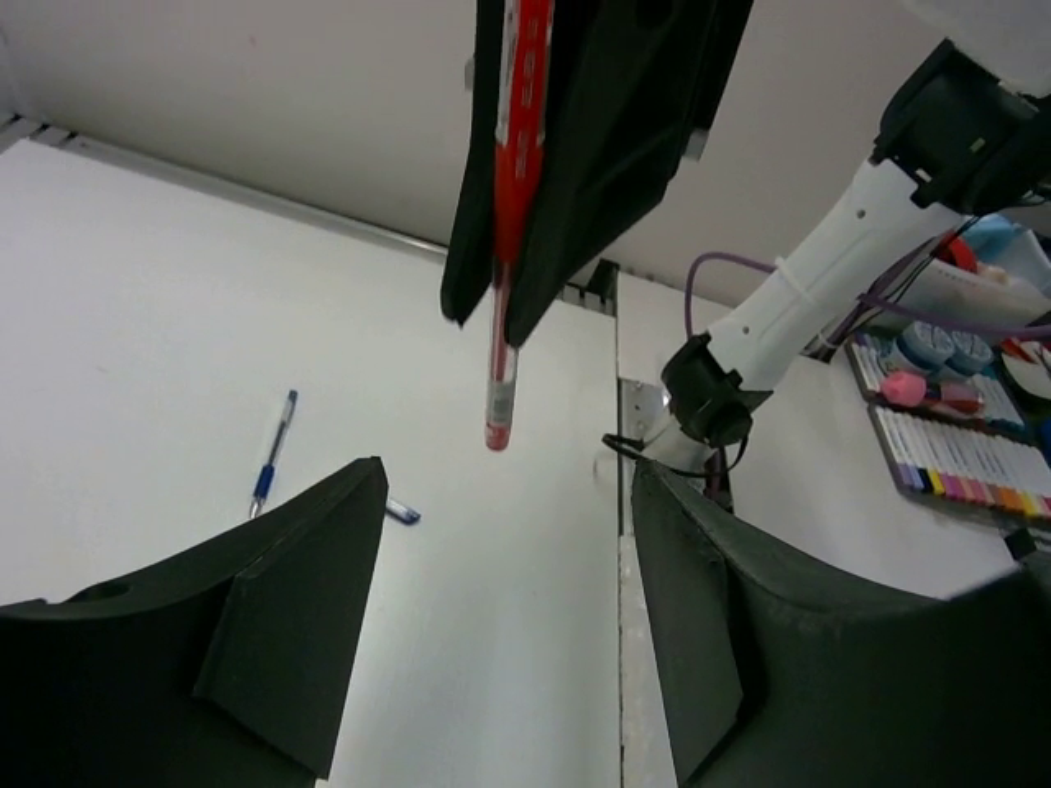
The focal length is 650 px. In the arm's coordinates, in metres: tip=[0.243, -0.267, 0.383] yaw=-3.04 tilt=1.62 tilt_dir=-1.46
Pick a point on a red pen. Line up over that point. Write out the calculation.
Red pen: pixel (519, 69)
Going straight down, the gripper lands: below the picture
Gap right in the picture ≈ -0.012 m
Gap up in the picture ≈ 0.045 m
Picture right, in the arm's axes = (cos(yaw), sin(yaw)) = (cos(-3.04), sin(-3.04)) = (-0.995, -0.101)
Picture up, in the arm's axes = (-sin(yaw), cos(yaw)) = (0.101, -0.995)
Move = gap right × picture right + gap up × picture up = -0.012 × (-0.995, -0.101) + 0.045 × (0.101, -0.995) = (0.016, -0.044) m
Target = tip + move = (0.243, -0.267) + (0.016, -0.044) = (0.259, -0.311) m
Distance to move = √(0.016² + (-0.044)²) = 0.047 m
Lined up before moving (within 0.02 m)? 0.047 ≥ 0.02, so no
